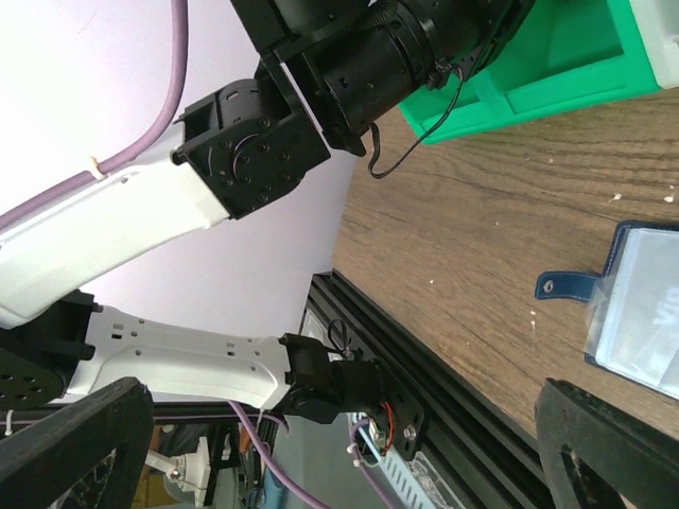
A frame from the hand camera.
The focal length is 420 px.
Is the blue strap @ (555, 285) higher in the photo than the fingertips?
yes
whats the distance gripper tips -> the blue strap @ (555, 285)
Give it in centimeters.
26.6
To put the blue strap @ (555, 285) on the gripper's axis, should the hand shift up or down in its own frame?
down
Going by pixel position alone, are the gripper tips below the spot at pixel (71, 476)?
no
